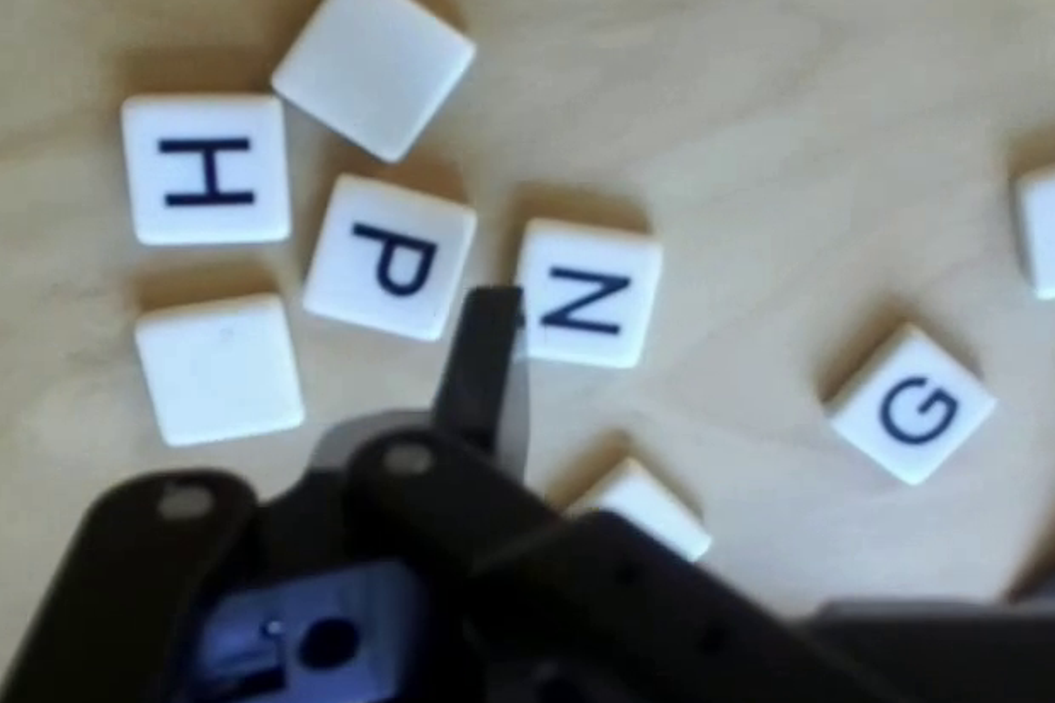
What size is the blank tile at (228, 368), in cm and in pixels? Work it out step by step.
Real span ~ 1.9 cm
Edges: (146, 383), (292, 358)
Span in the image = sqrt((292 - 146)**2 + (383 - 358)**2) = 148 px
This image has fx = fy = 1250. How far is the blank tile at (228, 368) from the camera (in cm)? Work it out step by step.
Depth = focal length * real span / span in the image = 1250 * 1.9 / 148 = 16.0 cm
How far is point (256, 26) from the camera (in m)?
0.15
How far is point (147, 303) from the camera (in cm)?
16.4
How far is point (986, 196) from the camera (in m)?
0.18
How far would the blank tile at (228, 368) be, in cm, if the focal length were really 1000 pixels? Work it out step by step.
Depth = focal length * real span / span in the image = 1000 * 1.9 / 148 = 12.8 cm
